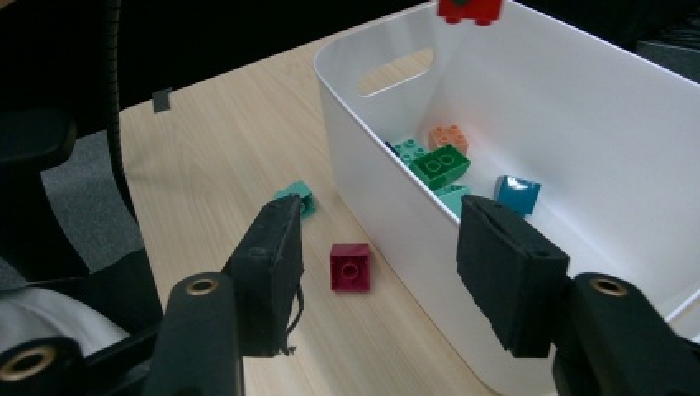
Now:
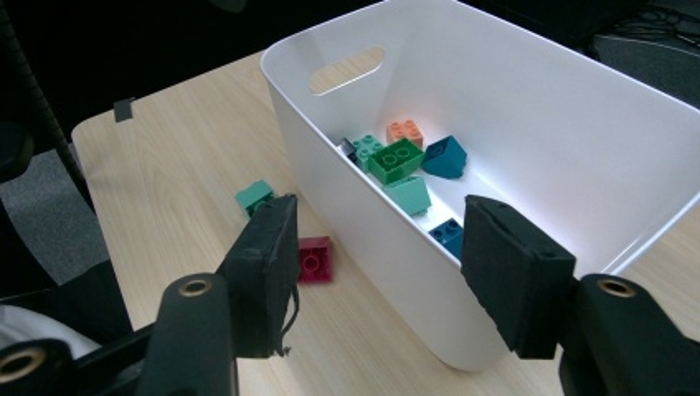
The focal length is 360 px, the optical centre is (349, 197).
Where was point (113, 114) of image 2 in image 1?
[151, 104]
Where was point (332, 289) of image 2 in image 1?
[370, 299]
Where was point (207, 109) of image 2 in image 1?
[244, 104]
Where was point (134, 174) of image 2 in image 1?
[171, 166]
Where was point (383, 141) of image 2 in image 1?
[426, 147]
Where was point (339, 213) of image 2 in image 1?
[385, 223]
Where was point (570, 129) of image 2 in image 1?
[638, 147]
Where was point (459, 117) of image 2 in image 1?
[508, 127]
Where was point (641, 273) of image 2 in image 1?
out of view
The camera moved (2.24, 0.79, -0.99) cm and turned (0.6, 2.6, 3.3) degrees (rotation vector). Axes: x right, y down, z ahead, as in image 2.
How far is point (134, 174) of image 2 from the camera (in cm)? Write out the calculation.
In image 1: (171, 166)
Lens distortion: small
With the camera's turn undone = (171, 166) rotated by (-0.6, -2.6, -3.3) degrees = (149, 180)
Disparity in x = 149 - 134 = 15 px
Pixels from centre = 149 - 349 = -200 px
Depth = (focal length × move right - pixels from centre × move ahead) / disparity = (360 × 2.24 - (-200) × (-0.99)) / 15 = (806.4 - 198) / 15 = 608.4 / 15 = 40.6 cm
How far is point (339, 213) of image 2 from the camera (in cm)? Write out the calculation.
In image 1: (385, 223)
Lens distortion: small
With the camera's turn undone = (385, 223) rotated by (-0.6, -2.6, -3.3) degrees = (370, 225)
Disparity in x = 370 - 339 = 31 px
Pixels from centre = 370 - 349 = 21 px
Depth = (focal length × move right - pixels from centre × move ahead) / disparity = (360 × 2.24 - 21 × (-0.99)) / 31 = (806.4 - (-20.79)) / 31 = 827.19 / 31 = 26.7 cm
